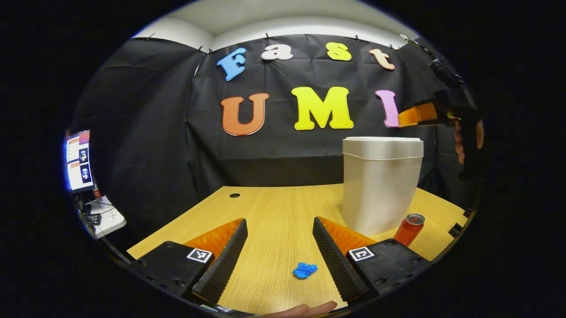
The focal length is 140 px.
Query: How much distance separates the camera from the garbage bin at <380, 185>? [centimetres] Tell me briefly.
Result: 23.5 centimeters or so.
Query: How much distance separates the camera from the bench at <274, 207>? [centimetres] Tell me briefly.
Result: 48.7 centimeters or so.
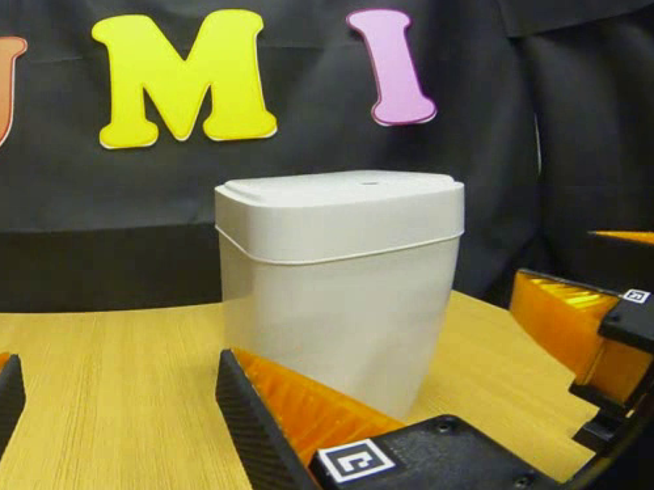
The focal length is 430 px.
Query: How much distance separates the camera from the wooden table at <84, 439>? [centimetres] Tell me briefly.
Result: 32.3 centimeters or so.
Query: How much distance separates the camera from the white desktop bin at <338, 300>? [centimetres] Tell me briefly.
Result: 29.4 centimeters or so.
